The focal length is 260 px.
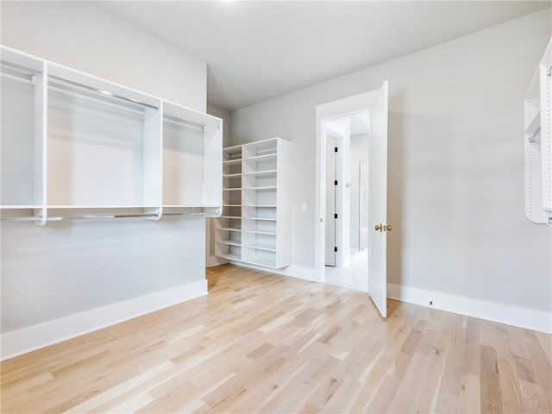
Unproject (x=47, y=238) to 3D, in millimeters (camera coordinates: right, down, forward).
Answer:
(-1730, 238, 1961)

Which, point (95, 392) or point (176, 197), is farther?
point (176, 197)

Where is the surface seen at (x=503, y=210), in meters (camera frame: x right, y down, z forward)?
(2.09, 0.03, 2.39)

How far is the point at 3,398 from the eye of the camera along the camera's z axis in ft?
4.65

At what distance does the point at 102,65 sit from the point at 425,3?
2.81 meters

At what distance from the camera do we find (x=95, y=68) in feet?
7.30

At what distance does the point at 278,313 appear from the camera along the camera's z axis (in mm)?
2564

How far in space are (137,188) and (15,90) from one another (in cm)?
104

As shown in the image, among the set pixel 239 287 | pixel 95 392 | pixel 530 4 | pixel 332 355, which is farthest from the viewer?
pixel 239 287

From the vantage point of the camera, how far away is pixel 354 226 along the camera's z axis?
6199mm

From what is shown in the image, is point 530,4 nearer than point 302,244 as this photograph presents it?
Yes

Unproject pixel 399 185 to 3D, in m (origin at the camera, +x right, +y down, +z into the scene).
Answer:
(1.41, -0.25, 2.95)

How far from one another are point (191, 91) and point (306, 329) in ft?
9.10

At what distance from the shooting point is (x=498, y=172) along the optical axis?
7.90 ft

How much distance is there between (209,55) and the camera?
2.98 metres

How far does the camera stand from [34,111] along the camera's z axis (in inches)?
73.4

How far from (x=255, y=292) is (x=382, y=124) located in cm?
234

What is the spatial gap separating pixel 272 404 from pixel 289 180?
295 centimetres

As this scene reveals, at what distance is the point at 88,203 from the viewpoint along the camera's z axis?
2.17 m

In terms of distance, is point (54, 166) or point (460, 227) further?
point (460, 227)

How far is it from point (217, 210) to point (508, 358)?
2.80 meters

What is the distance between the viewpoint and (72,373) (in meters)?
1.63

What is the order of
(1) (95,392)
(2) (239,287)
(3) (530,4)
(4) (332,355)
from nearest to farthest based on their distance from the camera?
(1) (95,392)
(4) (332,355)
(3) (530,4)
(2) (239,287)
